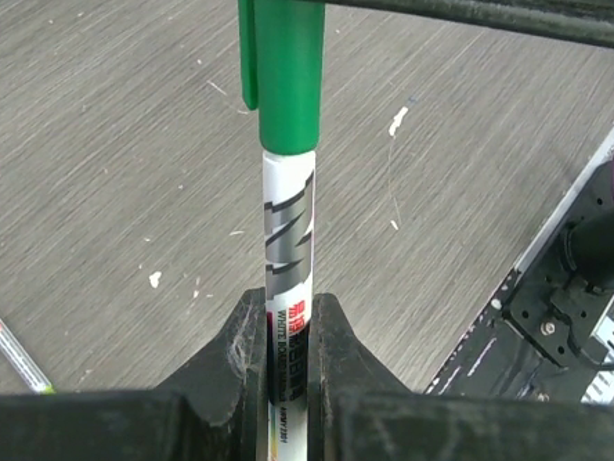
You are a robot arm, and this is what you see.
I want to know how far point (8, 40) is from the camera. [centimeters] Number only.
37

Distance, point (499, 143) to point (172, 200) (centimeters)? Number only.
29

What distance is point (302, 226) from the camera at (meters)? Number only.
0.11

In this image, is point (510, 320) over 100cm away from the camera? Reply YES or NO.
NO

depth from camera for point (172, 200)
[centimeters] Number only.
37

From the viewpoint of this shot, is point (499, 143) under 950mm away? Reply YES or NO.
YES

